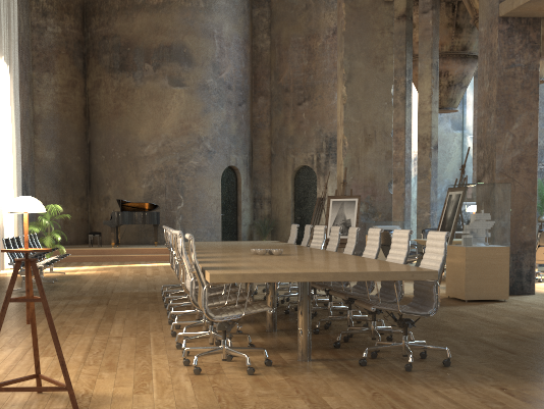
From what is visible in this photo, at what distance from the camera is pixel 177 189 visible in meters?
25.6

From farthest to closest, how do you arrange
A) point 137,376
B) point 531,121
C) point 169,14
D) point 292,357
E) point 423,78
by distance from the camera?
point 169,14, point 423,78, point 531,121, point 292,357, point 137,376

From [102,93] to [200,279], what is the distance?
20604mm

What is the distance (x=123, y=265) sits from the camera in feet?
68.7

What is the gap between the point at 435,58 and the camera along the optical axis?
1914 centimetres

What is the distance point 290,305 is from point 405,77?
34.9 ft

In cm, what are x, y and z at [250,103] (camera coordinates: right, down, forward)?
(-68, -302, 2750)

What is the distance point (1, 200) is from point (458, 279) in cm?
987

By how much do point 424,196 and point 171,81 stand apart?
9.48 metres

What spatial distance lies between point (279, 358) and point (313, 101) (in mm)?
19950

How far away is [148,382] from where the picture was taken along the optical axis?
6.10 metres

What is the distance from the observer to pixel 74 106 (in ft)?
86.5

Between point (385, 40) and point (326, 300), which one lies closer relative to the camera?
point (326, 300)

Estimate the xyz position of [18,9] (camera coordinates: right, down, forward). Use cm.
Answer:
(-640, -489, 2277)

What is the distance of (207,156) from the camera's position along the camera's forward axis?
1020 inches

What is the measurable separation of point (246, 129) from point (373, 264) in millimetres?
20284

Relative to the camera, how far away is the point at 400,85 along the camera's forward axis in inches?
824

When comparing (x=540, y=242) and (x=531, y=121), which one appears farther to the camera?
(x=540, y=242)

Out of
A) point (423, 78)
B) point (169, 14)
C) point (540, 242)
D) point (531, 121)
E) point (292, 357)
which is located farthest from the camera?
point (169, 14)

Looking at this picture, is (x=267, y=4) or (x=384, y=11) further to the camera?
(x=267, y=4)

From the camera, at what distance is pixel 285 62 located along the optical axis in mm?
27273

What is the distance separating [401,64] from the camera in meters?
20.9

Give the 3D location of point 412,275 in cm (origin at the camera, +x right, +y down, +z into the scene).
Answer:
(97, 50, 629)
